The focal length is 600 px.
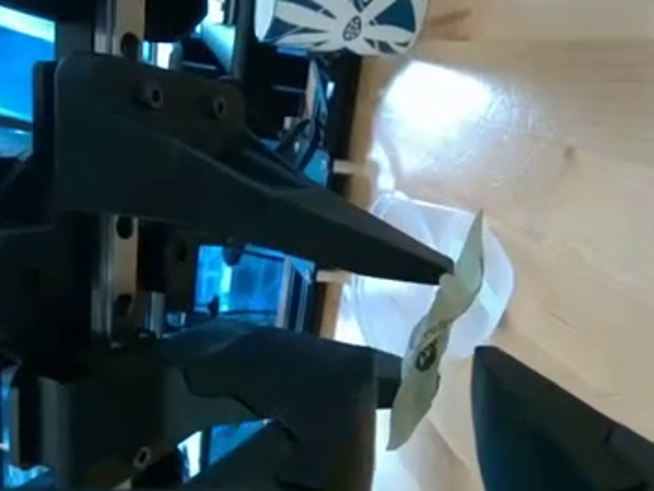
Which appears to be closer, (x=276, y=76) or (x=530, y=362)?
(x=530, y=362)

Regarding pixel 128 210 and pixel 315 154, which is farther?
pixel 315 154

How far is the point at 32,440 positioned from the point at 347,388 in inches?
3.66

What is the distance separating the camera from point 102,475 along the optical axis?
0.14 meters

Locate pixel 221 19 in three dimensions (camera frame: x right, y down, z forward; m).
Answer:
(-0.141, -0.304, 0.835)

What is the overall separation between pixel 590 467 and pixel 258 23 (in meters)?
0.42

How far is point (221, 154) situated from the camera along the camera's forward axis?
5.11 inches

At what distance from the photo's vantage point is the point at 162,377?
137 millimetres

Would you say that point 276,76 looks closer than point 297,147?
No

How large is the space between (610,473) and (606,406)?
0.666ft

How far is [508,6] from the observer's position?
13.13 inches

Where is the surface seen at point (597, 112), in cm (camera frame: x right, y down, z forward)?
(11.9, -5.8, 25.9)

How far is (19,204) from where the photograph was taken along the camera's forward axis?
134mm

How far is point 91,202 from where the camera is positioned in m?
0.13

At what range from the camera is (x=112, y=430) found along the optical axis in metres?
0.14

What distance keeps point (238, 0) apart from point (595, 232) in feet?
2.26

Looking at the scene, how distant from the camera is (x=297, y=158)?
0.61m

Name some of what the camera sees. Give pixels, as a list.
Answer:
- packet (434, 325)
